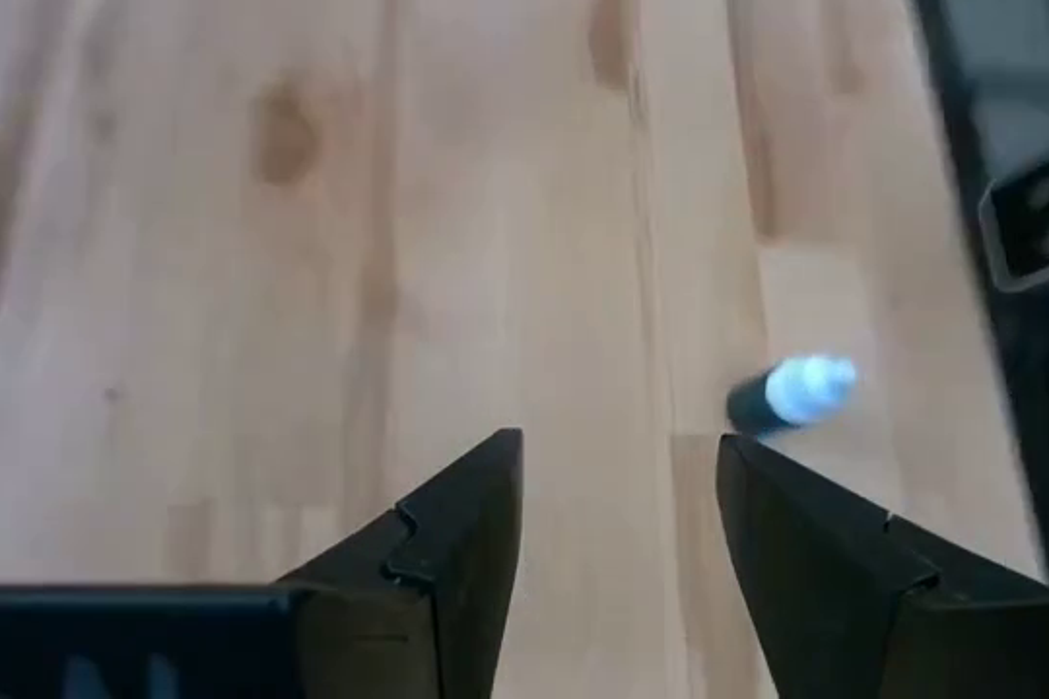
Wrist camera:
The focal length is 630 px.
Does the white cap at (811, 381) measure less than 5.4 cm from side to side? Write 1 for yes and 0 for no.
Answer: 1
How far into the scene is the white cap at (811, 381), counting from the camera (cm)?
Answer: 17.0 cm
